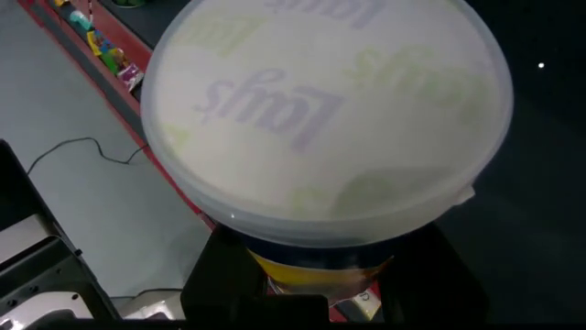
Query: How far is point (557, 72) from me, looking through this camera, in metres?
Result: about 0.337 m
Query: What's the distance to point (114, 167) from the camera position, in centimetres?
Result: about 137.5 cm
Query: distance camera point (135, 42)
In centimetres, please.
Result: about 44.2 cm
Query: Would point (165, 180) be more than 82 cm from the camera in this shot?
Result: yes
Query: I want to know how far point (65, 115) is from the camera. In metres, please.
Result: about 1.531 m
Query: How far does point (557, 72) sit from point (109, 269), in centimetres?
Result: about 140.1 cm
